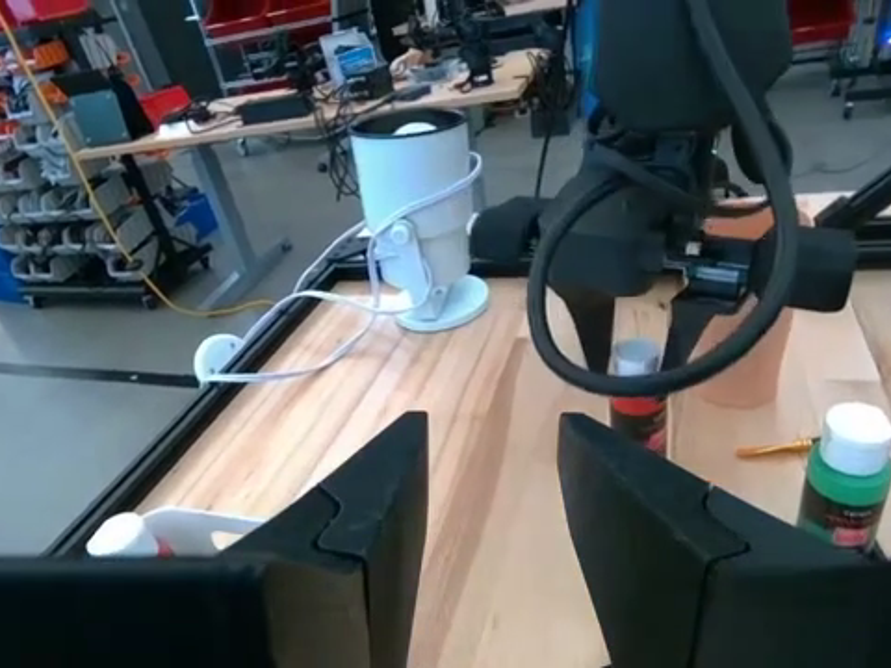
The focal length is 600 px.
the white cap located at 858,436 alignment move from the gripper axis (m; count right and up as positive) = (+0.17, -0.07)
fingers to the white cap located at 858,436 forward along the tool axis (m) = 0.14
